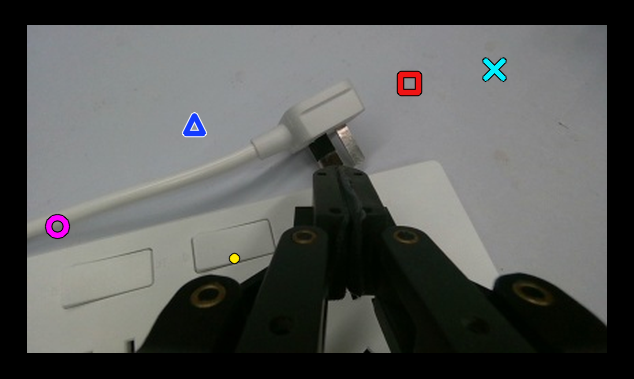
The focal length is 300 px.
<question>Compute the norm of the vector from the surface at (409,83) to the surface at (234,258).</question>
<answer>I'd say 14.3cm.</answer>
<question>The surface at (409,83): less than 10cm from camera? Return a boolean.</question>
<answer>False</answer>
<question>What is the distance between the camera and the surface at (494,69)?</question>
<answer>Roughly 18.7cm.</answer>
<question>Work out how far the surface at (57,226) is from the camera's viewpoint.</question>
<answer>12.8cm from the camera.</answer>
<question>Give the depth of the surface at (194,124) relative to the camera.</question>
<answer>Roughly 16.2cm from the viewpoint.</answer>
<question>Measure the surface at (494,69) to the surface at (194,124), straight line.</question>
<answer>My estimate is 18.5cm.</answer>
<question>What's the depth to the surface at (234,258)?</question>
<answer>That's 10.7cm.</answer>
